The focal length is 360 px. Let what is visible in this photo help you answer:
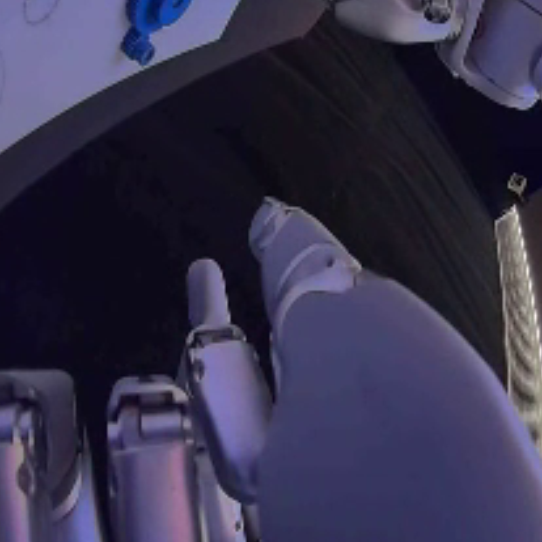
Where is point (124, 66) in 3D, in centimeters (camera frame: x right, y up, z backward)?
(-12.5, 14.2, -27.5)

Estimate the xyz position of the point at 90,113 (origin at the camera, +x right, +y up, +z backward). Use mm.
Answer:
(-166, 120, -297)

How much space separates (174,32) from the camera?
1.004ft

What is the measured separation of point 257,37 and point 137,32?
33.1 centimetres

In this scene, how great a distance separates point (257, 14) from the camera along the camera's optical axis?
460mm

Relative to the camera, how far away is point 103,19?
0.21 metres

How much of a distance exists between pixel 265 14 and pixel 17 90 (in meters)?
0.40

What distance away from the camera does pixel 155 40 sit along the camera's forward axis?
29.0 cm

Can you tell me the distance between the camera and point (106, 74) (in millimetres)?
260

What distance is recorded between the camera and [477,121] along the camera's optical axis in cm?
245.0

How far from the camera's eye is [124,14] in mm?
228

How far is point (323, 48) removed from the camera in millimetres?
1647

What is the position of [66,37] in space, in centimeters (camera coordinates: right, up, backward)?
(-13.0, 12.2, -19.2)

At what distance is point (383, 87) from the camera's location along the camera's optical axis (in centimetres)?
204.7
